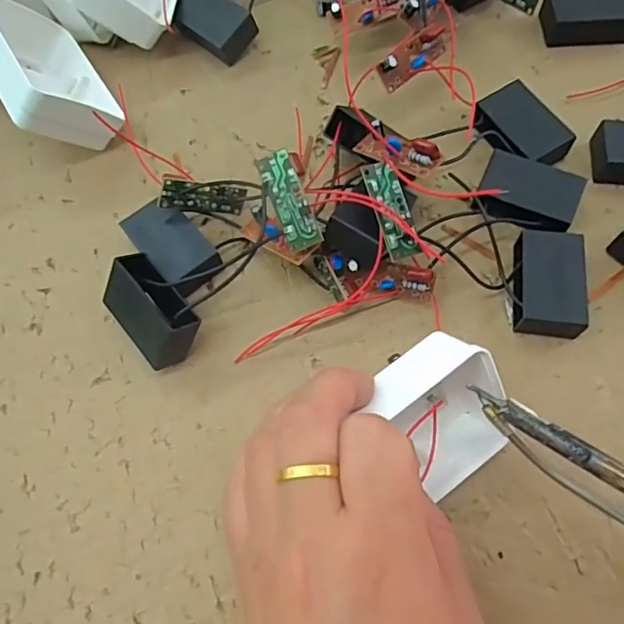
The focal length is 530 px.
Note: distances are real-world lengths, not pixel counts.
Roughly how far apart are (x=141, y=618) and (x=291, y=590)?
4.23 inches

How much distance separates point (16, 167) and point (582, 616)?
354 mm

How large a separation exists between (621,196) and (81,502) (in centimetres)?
30.3

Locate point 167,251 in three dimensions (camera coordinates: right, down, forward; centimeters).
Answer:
(-7.0, -2.9, 25.4)

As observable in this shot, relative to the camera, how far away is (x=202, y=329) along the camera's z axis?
0.259m

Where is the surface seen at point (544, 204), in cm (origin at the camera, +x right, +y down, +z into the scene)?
(11.4, -5.3, 25.9)

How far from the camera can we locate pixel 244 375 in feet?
0.815

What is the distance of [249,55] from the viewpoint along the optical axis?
1.086 feet

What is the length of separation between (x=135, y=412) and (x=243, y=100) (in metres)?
0.192

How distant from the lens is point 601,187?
0.280 m

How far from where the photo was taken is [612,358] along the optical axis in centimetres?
24.4

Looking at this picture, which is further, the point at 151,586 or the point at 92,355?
the point at 92,355

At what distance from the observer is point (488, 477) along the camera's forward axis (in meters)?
0.224

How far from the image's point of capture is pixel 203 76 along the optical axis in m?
0.325

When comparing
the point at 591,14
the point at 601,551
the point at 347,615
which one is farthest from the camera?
the point at 591,14

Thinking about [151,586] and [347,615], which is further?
[151,586]

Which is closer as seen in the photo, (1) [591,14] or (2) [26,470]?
(2) [26,470]

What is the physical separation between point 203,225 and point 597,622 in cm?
24.8

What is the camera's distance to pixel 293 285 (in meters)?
0.267

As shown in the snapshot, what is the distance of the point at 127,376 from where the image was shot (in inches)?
9.88

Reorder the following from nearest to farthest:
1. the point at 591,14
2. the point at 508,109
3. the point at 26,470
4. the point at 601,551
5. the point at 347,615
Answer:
the point at 347,615, the point at 601,551, the point at 26,470, the point at 508,109, the point at 591,14

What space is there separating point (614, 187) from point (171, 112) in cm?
25.1

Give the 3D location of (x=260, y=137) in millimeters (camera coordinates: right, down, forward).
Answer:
(-30, -101, 305)
